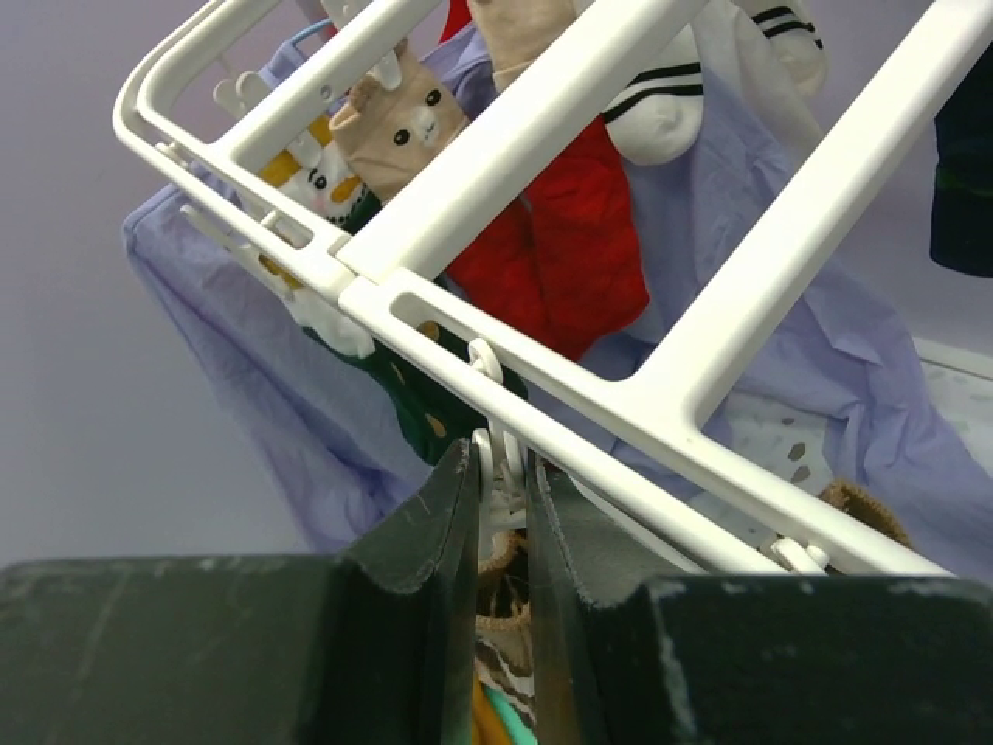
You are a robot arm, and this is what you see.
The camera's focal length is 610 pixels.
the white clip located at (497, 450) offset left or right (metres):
left: 0.001
